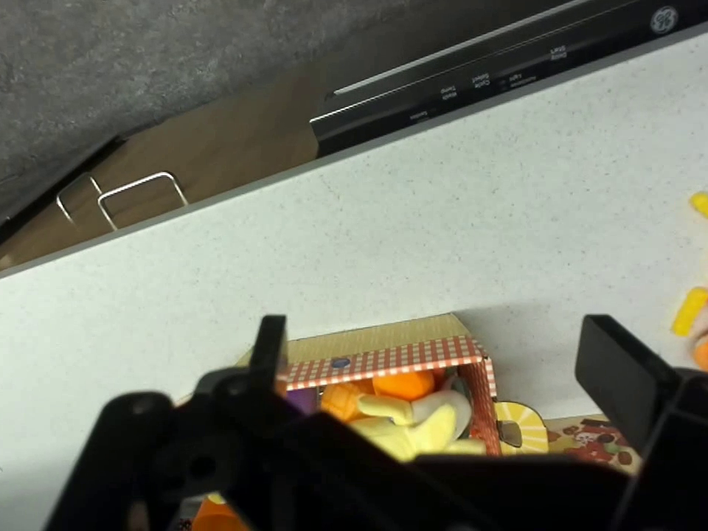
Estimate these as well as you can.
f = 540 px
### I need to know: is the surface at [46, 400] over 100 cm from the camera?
no

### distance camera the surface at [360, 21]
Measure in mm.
1163 mm

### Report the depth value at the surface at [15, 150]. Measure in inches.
54.1 in

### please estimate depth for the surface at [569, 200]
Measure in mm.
496 mm

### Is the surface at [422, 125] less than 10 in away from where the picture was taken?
no

